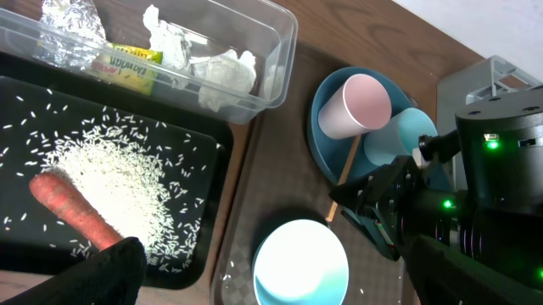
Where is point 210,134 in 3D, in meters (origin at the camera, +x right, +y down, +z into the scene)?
(-0.080, -0.024, 0.355)

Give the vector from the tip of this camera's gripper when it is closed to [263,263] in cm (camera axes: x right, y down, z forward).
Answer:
(-1.1, 10.2, 24.1)

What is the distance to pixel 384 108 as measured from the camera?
14.18 inches

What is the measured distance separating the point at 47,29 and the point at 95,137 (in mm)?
116

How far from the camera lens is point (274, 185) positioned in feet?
1.23

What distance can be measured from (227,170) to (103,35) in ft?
0.70

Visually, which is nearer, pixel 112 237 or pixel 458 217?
pixel 458 217

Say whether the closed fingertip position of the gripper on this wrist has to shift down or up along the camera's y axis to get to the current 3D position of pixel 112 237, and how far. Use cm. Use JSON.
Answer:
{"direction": "down", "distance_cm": 5.3}

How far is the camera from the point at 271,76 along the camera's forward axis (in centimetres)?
35.0

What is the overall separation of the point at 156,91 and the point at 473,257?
1.085 ft

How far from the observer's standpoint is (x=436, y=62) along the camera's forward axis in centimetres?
57.2

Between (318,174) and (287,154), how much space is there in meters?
0.06

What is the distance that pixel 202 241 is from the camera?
0.32 metres

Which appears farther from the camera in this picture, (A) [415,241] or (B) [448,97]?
(B) [448,97]

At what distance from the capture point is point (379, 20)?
53.6cm

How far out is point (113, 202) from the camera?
0.29 m

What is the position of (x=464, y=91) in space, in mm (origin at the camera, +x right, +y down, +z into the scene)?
(347, -111, 495)

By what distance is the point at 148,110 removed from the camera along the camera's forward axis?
1.082 ft

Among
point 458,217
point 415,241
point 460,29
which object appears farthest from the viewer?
point 460,29

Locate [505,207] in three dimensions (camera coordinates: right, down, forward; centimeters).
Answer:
(13.4, 3.2, 15.8)

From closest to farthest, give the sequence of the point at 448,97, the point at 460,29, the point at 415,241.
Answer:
the point at 415,241 → the point at 448,97 → the point at 460,29

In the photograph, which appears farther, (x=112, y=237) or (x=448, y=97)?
(x=448, y=97)

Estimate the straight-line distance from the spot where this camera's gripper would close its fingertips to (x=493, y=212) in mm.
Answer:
161

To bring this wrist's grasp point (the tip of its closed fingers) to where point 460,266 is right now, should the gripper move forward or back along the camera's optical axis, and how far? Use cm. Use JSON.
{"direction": "back", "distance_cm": 2.5}

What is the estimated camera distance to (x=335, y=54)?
473 millimetres

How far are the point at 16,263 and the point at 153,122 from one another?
0.611ft

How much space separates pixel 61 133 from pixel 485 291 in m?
0.37
